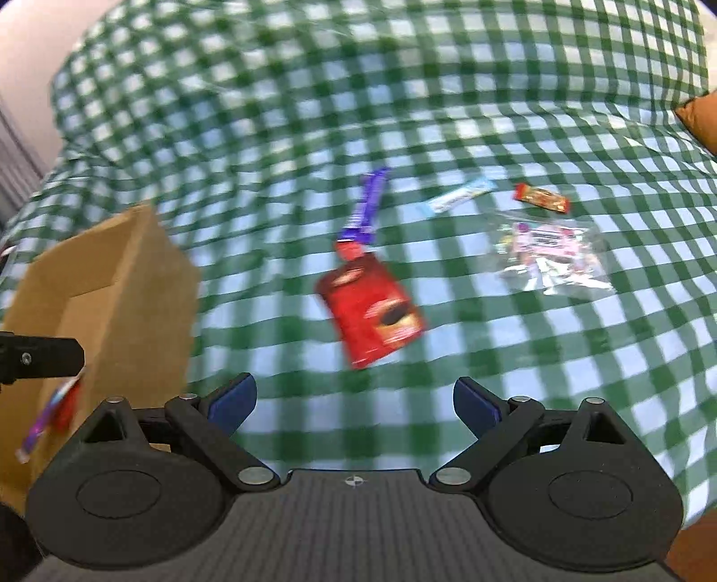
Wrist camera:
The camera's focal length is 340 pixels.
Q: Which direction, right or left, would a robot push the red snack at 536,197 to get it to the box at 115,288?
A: left
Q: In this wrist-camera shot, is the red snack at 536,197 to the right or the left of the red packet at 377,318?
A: right
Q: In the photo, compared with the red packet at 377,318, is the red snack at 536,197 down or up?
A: up
